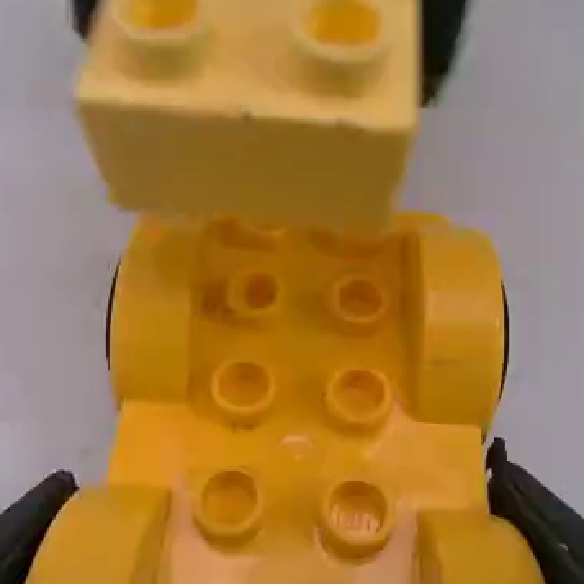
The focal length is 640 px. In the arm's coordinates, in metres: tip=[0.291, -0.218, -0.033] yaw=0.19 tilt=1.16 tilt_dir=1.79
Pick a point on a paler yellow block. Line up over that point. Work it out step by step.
Paler yellow block: pixel (251, 143)
Going straight down, the gripper lands at: (282, 503)
Gap right in the image ≈ 0.001 m
Gap up in the image ≈ 0.013 m
Image right, in the arm's axes = (cos(yaw), sin(yaw)) = (cos(0.19), sin(0.19)) = (0.982, 0.189)
Image up, in the arm's axes = (-sin(yaw), cos(yaw)) = (-0.189, 0.982)
Move = gap right × image right + gap up × image up = 0.001 × (0.982, 0.189) + 0.013 × (-0.189, 0.982) = (-0.001, 0.013) m
Target = tip + move = (0.291, -0.218) + (-0.001, 0.013) = (0.290, -0.205) m
Length of the move = √((-0.001)² + 0.013²) = 0.013 m
Lined up before the move (within 0.02 m)? 0.013 < 0.02, so yes
